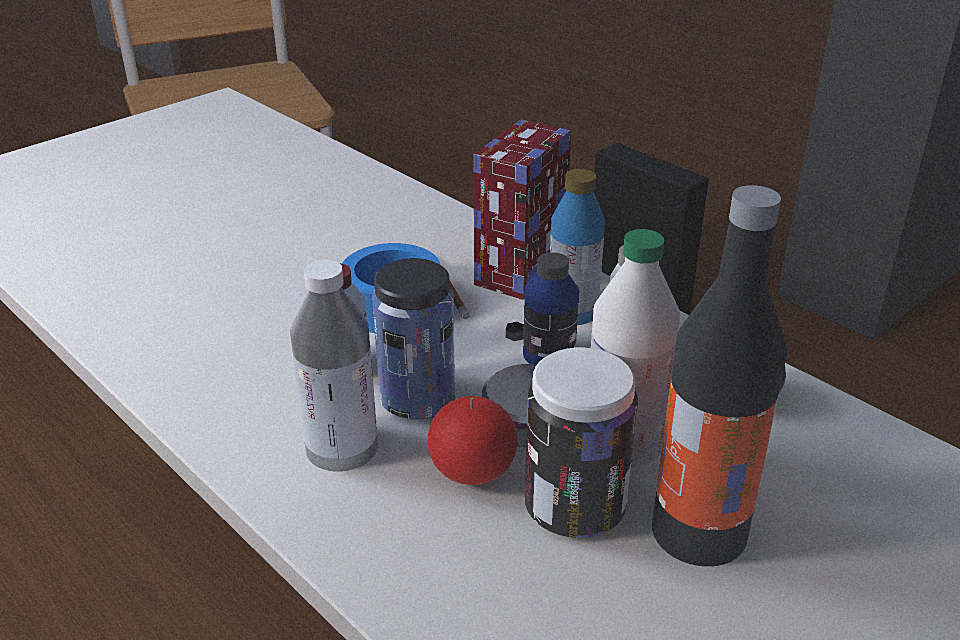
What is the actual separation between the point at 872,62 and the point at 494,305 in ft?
4.58

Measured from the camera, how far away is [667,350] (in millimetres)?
783

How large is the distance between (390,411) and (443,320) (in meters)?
0.11

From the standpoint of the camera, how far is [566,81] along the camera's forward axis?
375.2 cm

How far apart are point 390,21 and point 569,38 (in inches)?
31.46

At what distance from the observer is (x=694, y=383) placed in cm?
68.7

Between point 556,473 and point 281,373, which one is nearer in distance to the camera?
point 556,473

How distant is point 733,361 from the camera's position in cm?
66.6

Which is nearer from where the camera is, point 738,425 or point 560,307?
point 738,425

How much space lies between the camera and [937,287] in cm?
254.1

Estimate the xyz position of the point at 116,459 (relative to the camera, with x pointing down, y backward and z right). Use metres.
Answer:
(0.283, -2.022, -0.738)

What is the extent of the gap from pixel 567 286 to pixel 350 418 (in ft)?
0.81

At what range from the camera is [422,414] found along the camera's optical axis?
2.979ft

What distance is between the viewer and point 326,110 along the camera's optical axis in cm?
234.3

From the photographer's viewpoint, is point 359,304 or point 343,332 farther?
point 359,304

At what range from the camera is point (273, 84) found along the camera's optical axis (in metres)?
2.48

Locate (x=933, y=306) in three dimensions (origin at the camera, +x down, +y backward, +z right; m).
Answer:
(-0.034, -2.479, 1.129)

